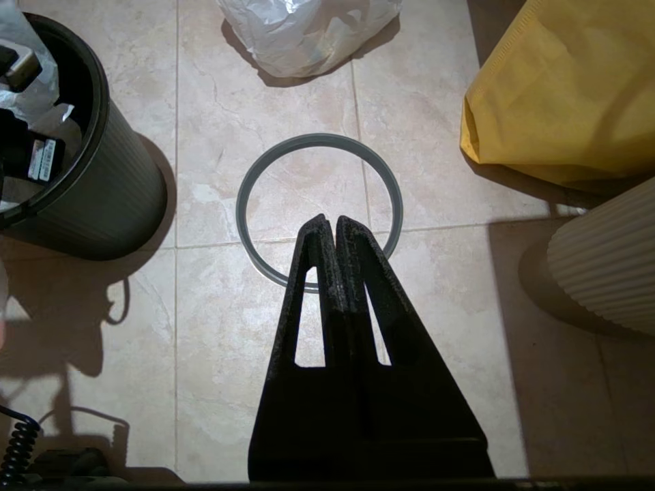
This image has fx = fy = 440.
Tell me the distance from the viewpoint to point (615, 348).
The camera is separated from point (615, 348) by 648 mm.

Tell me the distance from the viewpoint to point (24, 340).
The camera is separated from point (24, 340) by 635 mm.

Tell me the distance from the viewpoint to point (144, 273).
The camera is separated from point (144, 273) by 663 mm.

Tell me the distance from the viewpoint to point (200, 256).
The camera is separated from point (200, 256) by 670 mm.

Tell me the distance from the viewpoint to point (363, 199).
The camera is separated from point (363, 199) by 694 mm.

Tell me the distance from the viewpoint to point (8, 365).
The camera is separated from point (8, 365) by 626 mm.

